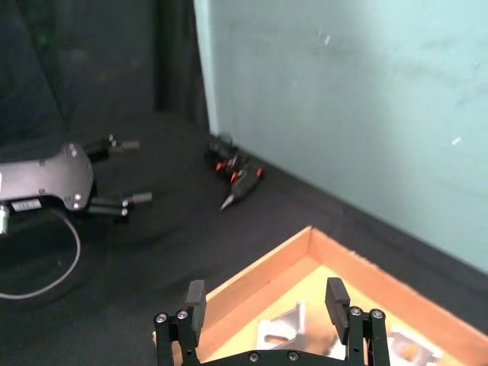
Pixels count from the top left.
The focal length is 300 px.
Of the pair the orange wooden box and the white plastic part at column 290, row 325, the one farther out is the orange wooden box.
